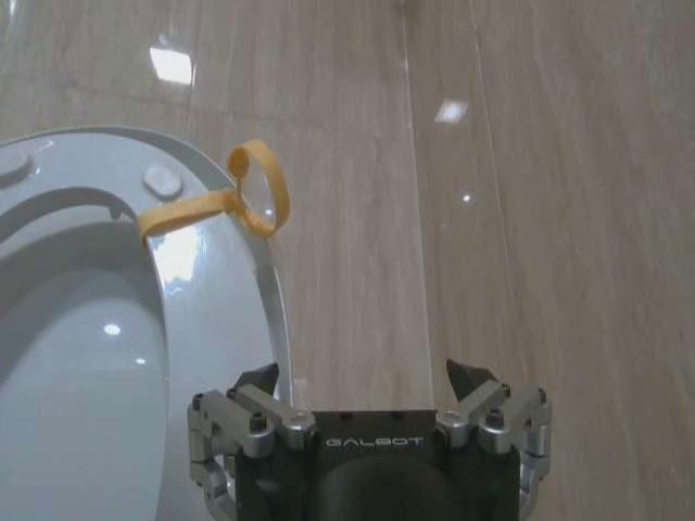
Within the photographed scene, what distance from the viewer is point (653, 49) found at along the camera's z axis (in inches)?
12.40

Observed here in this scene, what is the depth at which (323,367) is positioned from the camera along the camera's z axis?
0.616 metres

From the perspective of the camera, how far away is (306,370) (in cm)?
60.9

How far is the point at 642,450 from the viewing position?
0.311 meters

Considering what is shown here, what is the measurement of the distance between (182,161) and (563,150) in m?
0.435

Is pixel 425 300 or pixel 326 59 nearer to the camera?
pixel 425 300

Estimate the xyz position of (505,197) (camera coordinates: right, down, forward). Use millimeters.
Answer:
(223, -74, 505)

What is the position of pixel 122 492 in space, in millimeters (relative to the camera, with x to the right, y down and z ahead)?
(-182, 136, 277)

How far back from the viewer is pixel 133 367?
1.038 feet

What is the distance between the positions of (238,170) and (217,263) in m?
0.073

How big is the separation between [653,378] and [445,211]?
1.344 feet

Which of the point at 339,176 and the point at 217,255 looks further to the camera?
the point at 339,176

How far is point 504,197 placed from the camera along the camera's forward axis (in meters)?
0.508

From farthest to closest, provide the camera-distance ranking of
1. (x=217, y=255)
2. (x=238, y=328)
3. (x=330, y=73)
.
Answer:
(x=330, y=73)
(x=217, y=255)
(x=238, y=328)

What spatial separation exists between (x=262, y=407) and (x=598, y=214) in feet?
1.237

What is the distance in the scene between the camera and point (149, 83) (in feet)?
2.253

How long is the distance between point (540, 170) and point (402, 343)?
0.328m

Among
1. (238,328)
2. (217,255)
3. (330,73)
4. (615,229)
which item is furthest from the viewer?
(330,73)

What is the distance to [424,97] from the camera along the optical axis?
2.541 ft

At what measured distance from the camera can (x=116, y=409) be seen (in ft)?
0.985

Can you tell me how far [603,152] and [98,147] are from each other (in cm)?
50.6

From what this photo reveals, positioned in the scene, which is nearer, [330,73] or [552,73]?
[552,73]

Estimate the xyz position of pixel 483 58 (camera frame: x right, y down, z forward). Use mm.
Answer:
(215, -252, 566)
